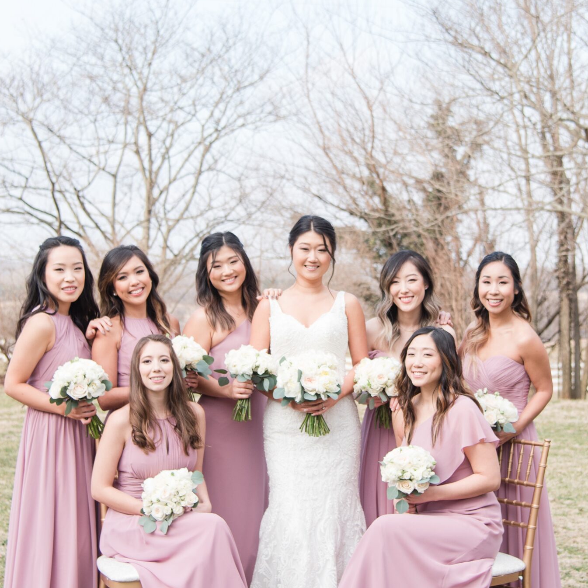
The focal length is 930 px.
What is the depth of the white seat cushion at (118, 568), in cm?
448.8
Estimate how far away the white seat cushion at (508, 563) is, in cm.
472.3
